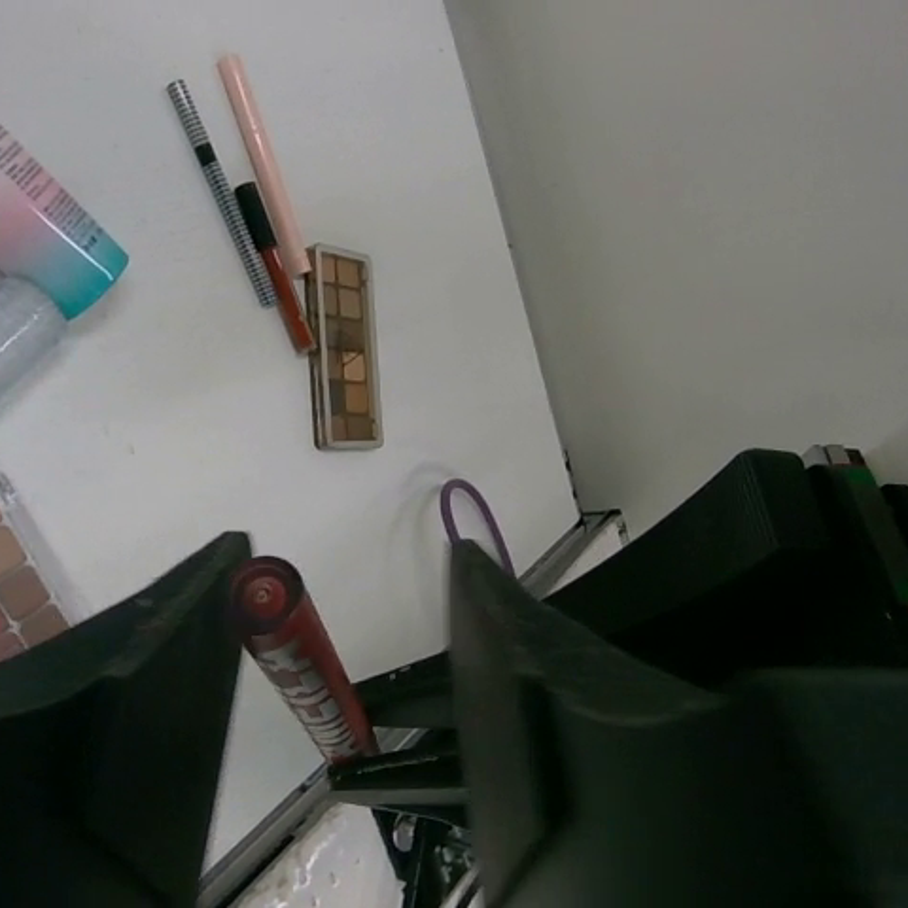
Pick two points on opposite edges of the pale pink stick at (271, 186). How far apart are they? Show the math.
True span: about 12.8 cm
Edges: (227, 55), (301, 272)
Span in pixels = sqrt((301 - 227)^2 + (272 - 55)^2) = 229 px
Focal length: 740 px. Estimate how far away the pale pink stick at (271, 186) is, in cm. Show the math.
Depth = focal length * true span / span in pixels = 740 * 12.8 / 229 = 41.4 cm
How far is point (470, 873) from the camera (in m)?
0.536
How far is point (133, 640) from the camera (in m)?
0.090
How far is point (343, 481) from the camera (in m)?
0.474
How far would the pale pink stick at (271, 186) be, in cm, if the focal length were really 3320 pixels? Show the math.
Depth = focal length * true span / span in pixels = 3320 * 12.8 / 229 = 185.6 cm
